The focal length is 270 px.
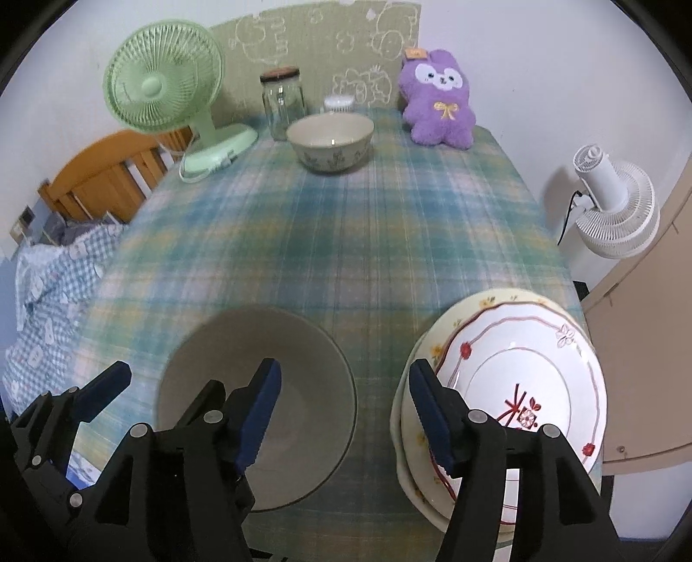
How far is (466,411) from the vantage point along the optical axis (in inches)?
3.09

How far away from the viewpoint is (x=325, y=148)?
29.3 centimetres

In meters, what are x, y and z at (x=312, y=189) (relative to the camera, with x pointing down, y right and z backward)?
(-0.149, -0.045, -0.351)

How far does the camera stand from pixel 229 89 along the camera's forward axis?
1.414ft

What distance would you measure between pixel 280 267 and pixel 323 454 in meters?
0.20

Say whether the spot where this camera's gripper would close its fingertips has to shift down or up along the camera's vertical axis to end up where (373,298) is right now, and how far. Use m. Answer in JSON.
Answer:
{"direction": "up", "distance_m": 0.034}

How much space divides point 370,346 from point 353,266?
0.289 feet

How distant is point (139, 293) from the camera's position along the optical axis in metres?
0.28

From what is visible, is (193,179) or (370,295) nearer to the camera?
(370,295)

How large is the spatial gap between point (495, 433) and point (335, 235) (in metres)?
0.27

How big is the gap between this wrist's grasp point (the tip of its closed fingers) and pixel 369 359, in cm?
10.3

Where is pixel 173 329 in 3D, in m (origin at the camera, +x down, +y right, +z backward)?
(0.038, -0.191, -0.254)

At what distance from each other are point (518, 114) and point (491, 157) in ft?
0.72

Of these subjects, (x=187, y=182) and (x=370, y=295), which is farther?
(x=187, y=182)

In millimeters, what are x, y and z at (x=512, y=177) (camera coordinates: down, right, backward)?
(-205, 290, -360)

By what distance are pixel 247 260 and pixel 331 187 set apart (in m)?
0.16

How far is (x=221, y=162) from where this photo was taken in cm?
40.3

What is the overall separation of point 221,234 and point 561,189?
889 millimetres

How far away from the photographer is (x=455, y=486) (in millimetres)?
128

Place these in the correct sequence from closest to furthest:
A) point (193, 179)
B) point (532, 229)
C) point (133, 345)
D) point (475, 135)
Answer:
point (133, 345) → point (532, 229) → point (193, 179) → point (475, 135)

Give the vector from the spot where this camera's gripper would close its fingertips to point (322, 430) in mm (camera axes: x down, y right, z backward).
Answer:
(41, -14, -11)

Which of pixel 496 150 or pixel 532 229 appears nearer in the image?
pixel 532 229

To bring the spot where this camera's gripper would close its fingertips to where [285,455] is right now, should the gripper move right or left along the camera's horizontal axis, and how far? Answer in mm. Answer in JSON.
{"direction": "left", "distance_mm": 37}

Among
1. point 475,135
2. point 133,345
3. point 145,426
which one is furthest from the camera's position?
point 475,135

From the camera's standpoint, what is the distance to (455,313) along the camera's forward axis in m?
0.20

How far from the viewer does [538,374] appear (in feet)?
0.59

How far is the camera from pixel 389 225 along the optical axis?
0.31 meters
